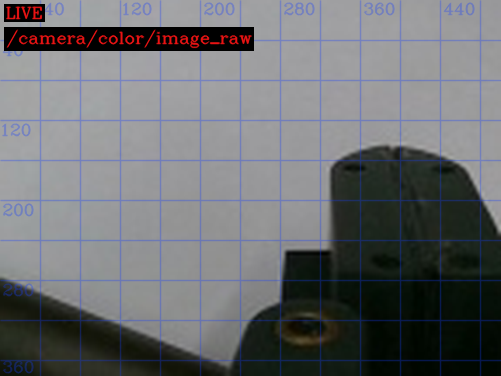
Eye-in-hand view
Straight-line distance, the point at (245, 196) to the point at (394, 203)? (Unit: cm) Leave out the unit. 5.8
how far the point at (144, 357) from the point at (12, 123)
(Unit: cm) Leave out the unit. 7.1
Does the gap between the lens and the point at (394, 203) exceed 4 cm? yes
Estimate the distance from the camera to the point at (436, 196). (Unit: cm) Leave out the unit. 9.5
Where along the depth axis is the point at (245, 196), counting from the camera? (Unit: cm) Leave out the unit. 14.9
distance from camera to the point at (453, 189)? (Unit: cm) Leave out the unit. 9.7
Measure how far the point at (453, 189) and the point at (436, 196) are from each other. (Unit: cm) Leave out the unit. 0.3
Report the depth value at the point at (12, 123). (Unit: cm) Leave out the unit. 16.0
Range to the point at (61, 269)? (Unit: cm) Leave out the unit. 13.9
